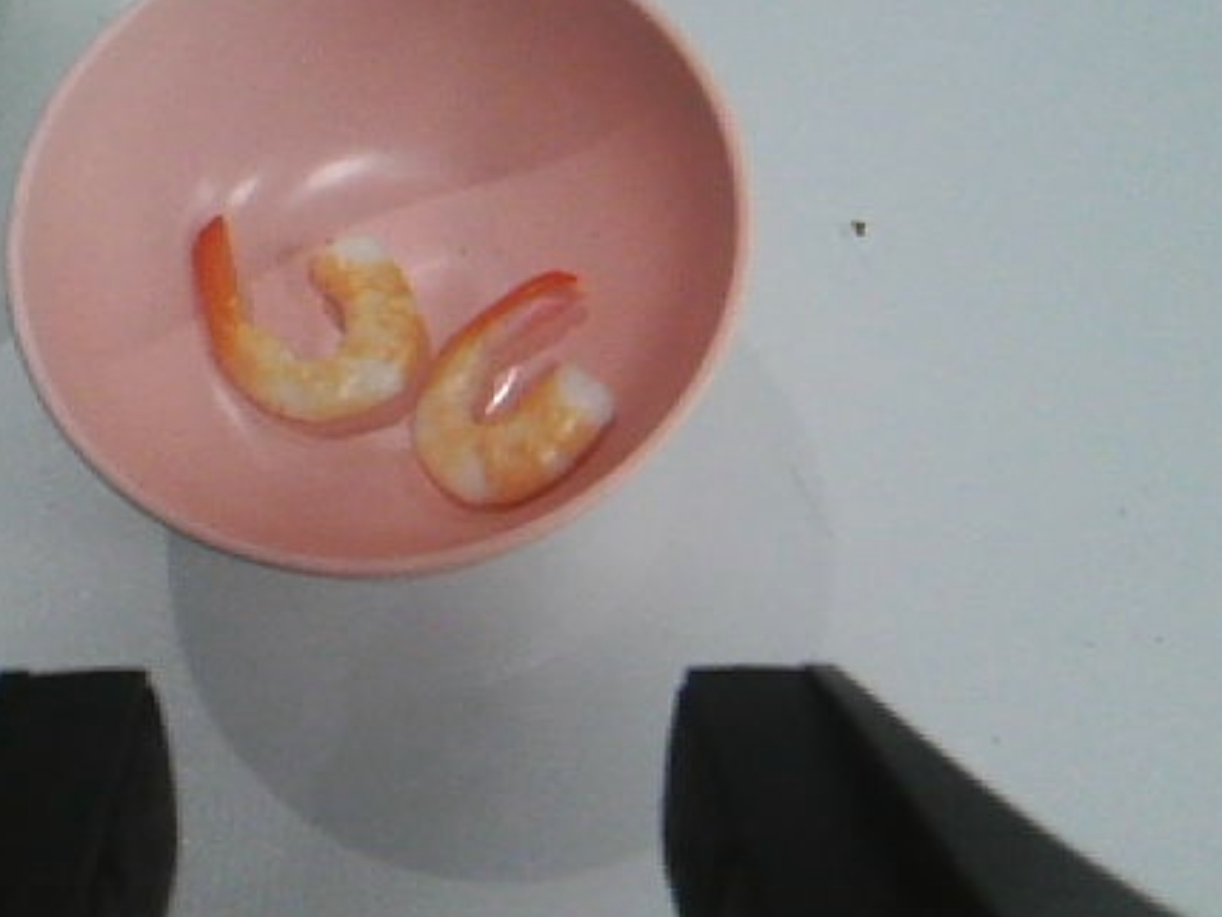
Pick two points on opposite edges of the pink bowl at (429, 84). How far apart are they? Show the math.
Real size ≈ 13.5 cm
Edge pixels: (9, 242), (743, 242)
Size in the image = 743 - 9 = 734 px
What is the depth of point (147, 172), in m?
0.29
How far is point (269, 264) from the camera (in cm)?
31.1
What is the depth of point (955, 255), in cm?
30.9
